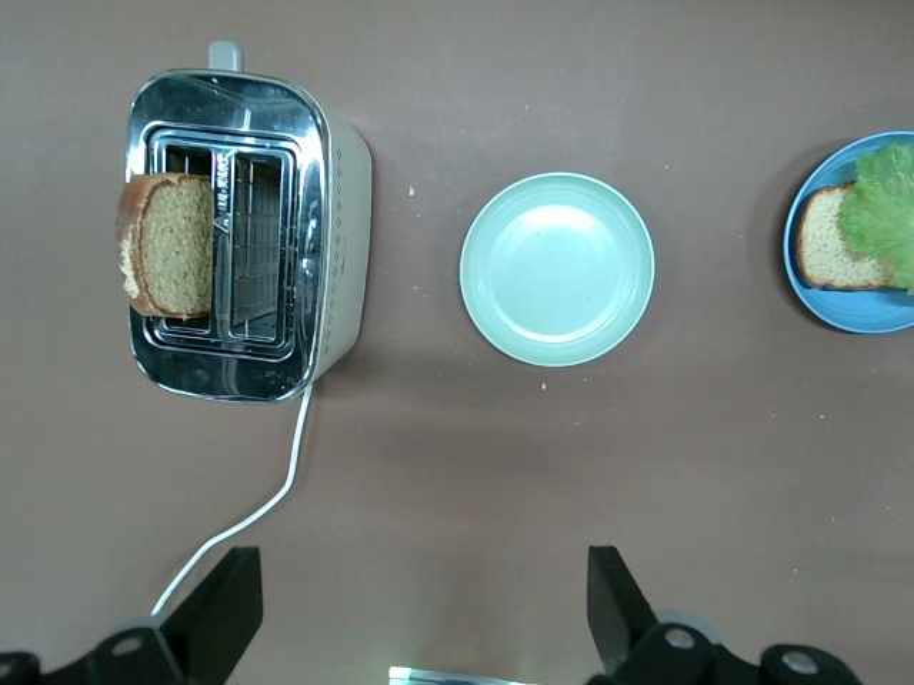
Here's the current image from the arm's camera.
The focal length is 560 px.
How far do the arm's fingertips sit from the bread slice located at x=166, y=207 in millimeters? Looks like 338 mm.
How far do the arm's fingertips sit from the toaster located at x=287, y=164 in millimeters? Looks like 329 mm.
